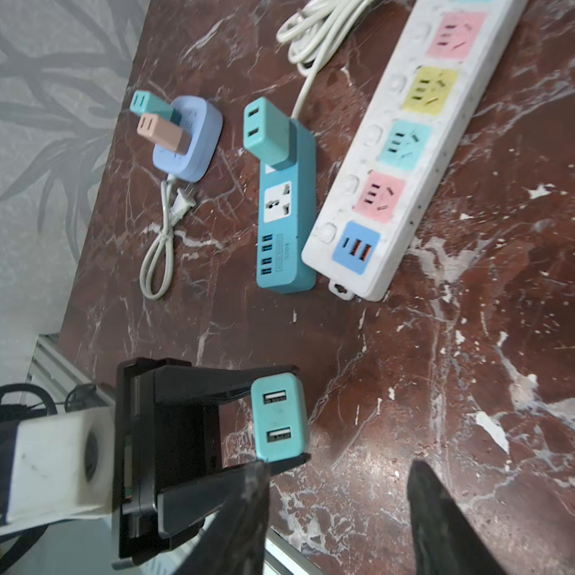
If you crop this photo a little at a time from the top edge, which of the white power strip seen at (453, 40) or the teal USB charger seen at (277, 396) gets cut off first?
the white power strip
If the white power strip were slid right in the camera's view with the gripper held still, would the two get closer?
no
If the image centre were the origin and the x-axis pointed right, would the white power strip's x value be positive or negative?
positive
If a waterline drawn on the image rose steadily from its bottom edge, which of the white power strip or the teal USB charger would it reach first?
the teal USB charger
